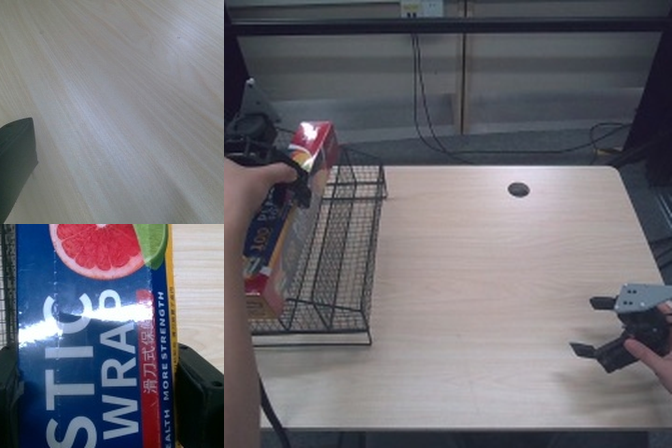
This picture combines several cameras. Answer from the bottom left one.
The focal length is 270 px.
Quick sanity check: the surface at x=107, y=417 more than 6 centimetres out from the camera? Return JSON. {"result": true}
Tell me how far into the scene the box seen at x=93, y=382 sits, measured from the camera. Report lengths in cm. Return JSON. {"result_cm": 8.0}
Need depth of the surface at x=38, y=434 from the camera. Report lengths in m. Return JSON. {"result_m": 0.076}
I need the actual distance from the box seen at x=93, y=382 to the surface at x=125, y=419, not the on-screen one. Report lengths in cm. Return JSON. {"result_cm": 1.4}
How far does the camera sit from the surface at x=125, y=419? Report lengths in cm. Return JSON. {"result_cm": 8.0}
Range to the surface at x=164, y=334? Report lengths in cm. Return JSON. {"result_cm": 8.5}
